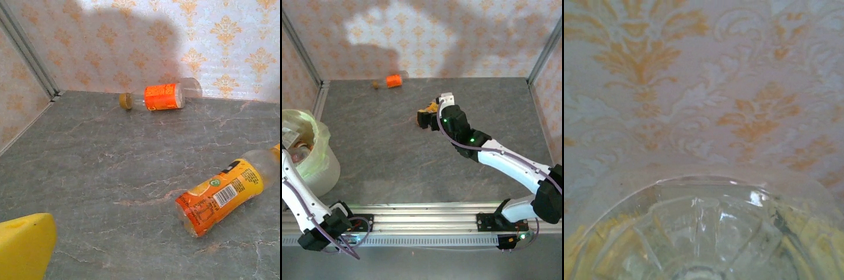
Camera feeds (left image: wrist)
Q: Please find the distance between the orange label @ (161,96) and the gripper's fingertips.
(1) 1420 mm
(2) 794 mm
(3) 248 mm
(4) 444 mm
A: 4
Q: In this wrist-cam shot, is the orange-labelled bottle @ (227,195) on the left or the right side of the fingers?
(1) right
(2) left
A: 1
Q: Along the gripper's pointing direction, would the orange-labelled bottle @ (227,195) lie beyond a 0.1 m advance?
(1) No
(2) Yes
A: 2
